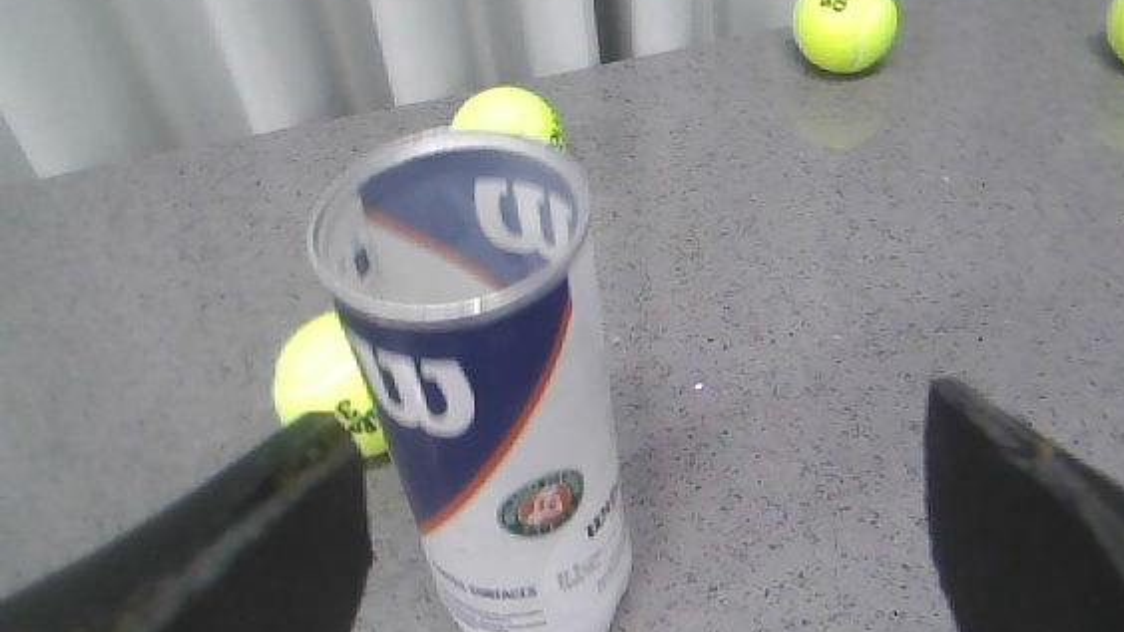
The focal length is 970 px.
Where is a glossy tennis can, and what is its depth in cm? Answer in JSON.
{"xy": [449, 240], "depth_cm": 29.0}
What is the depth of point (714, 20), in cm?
72.7
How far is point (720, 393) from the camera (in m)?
0.47
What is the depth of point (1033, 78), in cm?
65.0
